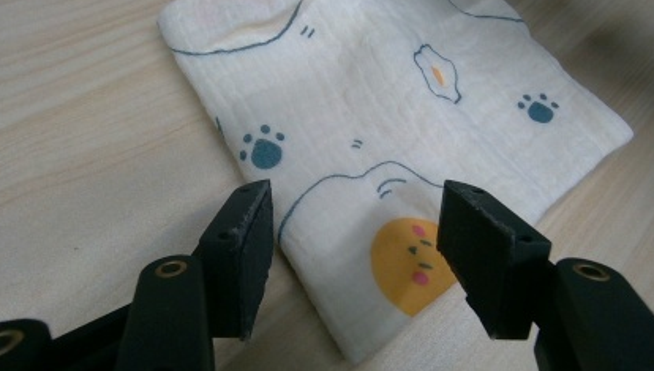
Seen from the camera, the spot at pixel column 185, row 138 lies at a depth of 12.5 centimetres.
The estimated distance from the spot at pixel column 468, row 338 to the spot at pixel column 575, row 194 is 8.4 centimetres.
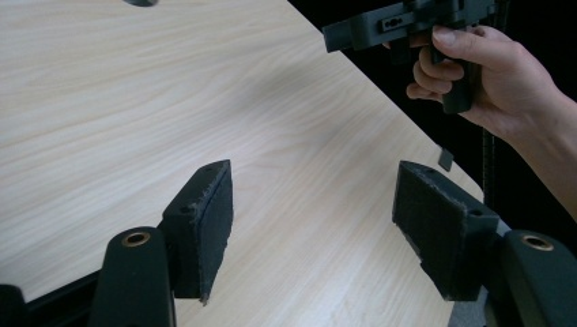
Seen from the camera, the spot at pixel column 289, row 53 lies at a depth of 43.0 centimetres.
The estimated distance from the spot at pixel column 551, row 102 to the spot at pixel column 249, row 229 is 27.5 centimetres.
